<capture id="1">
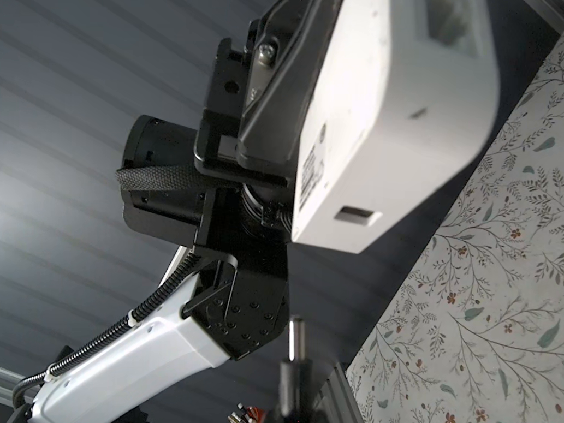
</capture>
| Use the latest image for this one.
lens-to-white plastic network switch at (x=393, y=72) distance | 6.2 cm |
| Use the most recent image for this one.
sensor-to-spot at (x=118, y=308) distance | 66.0 cm |
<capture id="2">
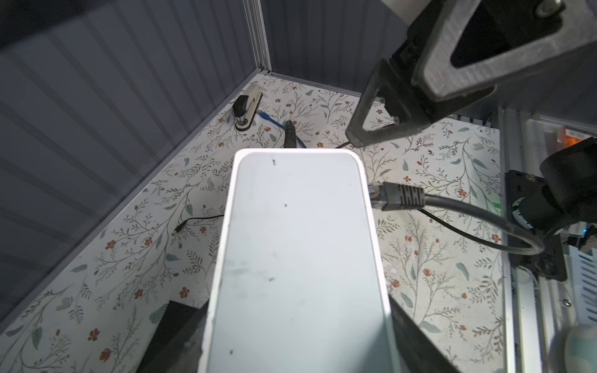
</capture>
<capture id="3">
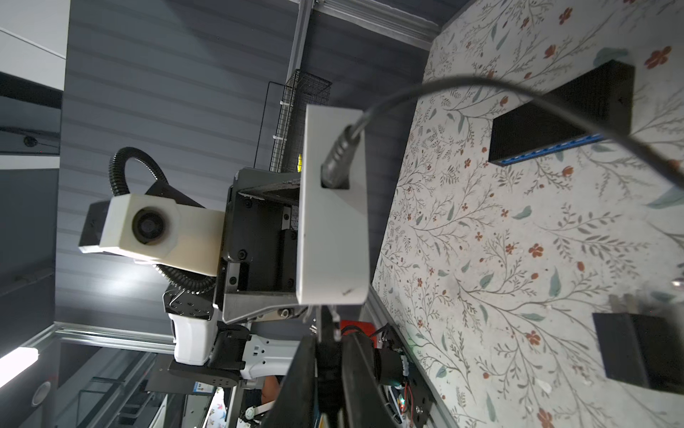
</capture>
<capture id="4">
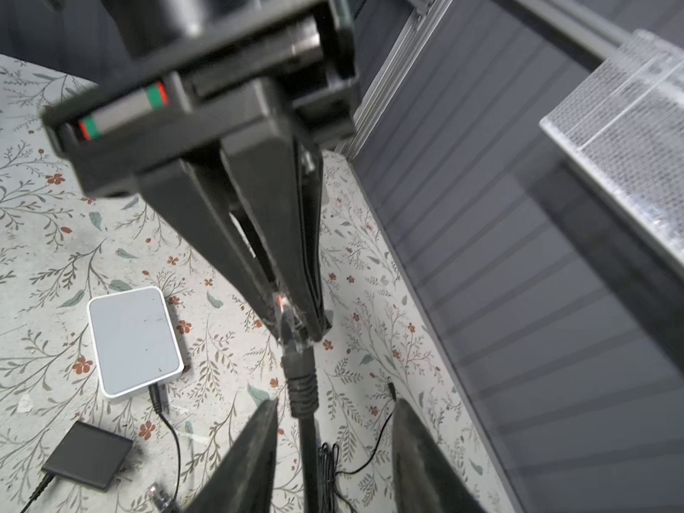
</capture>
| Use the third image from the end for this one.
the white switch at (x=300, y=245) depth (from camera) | 9.1 cm |
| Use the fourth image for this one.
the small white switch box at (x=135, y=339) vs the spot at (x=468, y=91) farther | the spot at (x=468, y=91) |
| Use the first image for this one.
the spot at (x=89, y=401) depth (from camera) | 31.1 cm |
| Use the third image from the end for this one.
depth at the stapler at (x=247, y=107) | 56.1 cm |
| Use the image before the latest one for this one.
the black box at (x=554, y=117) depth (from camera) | 27.8 cm |
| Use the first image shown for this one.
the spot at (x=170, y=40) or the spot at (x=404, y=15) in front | the spot at (x=404, y=15) |
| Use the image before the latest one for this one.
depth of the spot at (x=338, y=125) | 8.9 cm |
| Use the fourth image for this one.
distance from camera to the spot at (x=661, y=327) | 36.4 cm |
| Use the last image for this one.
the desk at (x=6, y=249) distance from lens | 30.4 cm |
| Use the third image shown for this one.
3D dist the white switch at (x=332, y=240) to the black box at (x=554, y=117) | 34.5 cm |
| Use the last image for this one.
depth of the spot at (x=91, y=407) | 27.4 cm |
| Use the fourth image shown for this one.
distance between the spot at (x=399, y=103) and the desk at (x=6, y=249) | 75.1 cm |
